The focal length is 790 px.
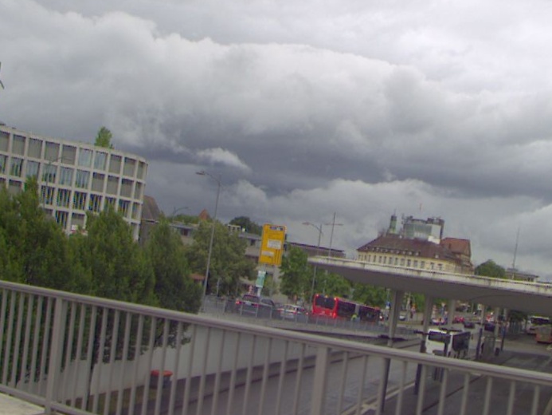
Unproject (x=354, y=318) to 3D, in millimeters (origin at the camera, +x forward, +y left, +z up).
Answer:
(76774, -7835, -10519)

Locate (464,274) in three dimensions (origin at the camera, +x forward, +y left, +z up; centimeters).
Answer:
(2926, -708, -244)

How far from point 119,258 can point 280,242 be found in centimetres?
4633

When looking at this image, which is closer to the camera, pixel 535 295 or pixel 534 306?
pixel 535 295

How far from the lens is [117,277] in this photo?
99.6 ft

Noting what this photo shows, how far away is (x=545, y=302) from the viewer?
2634cm

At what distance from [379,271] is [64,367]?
28.1 metres

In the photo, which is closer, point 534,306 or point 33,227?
point 33,227

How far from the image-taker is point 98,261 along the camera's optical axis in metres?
29.8

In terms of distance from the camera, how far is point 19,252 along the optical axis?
24555mm

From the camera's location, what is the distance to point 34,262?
24.5 metres

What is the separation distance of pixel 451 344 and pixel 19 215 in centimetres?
5616

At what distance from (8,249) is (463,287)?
54.6ft

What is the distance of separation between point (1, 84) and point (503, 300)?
2068 centimetres

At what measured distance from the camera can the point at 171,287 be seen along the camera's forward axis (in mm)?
36079

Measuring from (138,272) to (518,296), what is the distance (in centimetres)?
1453

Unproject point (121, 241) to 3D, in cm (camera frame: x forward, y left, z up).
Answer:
(3095, 603, -132)

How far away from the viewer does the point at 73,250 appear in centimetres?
3087

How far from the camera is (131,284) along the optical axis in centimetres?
3105

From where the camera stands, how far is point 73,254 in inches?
999
